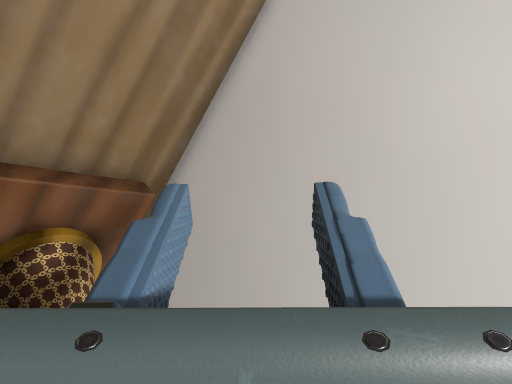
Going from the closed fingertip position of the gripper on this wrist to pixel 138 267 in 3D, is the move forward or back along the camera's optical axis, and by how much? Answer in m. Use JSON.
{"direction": "back", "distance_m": 0.055}

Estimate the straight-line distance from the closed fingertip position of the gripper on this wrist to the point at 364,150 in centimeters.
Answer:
24.3

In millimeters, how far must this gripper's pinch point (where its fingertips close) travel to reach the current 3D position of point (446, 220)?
233

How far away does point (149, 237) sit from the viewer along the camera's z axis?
12.2cm

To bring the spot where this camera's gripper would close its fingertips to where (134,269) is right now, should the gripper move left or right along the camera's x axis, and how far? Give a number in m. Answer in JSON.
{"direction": "left", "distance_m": 0.032}

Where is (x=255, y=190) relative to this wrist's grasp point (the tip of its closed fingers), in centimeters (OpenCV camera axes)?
(0.1, -0.7, 28.4)

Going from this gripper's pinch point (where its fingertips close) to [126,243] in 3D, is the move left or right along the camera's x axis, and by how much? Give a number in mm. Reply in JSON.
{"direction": "left", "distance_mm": 38}

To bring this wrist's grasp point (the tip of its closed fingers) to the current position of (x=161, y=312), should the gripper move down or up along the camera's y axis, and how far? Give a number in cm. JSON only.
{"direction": "down", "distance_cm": 1.8}

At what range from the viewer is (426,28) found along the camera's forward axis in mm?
355

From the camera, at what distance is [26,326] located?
0.073 meters

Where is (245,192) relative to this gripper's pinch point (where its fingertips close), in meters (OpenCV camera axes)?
(-0.010, -0.004, 0.292)

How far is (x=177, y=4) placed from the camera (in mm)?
389

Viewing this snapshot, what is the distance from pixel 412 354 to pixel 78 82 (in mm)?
383

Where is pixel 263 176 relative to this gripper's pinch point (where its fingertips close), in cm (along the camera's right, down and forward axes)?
(1.0, -2.2, 28.0)

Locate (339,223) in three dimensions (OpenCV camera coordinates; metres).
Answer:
(0.027, 0.010, 0.127)

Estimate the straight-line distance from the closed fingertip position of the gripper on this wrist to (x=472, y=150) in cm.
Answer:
24.4

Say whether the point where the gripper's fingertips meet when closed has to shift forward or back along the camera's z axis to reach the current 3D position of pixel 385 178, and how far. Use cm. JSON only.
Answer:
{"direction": "forward", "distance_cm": 20.0}

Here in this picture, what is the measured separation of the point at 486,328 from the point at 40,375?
76mm

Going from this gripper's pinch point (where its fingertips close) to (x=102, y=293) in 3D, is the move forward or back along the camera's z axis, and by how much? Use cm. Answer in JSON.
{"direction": "back", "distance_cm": 6.4}

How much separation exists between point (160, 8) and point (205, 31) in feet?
0.201
